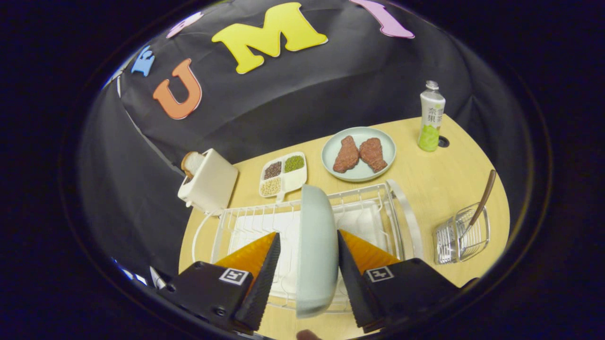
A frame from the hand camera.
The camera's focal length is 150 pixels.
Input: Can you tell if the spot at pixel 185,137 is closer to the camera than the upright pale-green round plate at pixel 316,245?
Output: no
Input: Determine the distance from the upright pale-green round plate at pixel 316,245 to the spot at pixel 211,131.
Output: ~0.687 m
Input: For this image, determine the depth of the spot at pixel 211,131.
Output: Somewhere near 0.556 m.
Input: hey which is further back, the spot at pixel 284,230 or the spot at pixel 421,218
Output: The spot at pixel 284,230 sits farther back.
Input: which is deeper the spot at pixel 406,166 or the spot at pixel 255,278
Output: The spot at pixel 406,166 sits farther back.
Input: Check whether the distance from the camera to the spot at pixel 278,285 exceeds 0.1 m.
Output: yes
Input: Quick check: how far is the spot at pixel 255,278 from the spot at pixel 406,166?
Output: The distance is about 0.392 m.
